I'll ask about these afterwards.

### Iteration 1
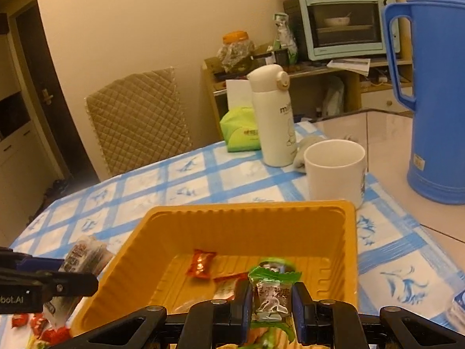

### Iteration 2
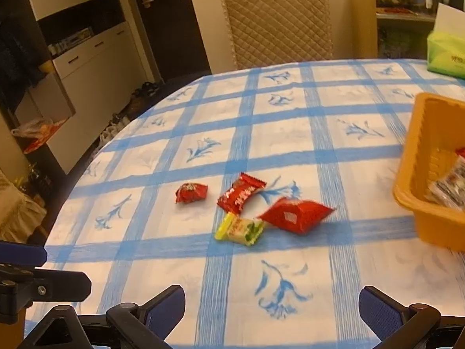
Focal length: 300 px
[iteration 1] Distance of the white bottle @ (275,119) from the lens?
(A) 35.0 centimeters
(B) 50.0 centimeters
B
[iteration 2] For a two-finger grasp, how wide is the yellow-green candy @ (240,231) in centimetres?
2.5 centimeters.
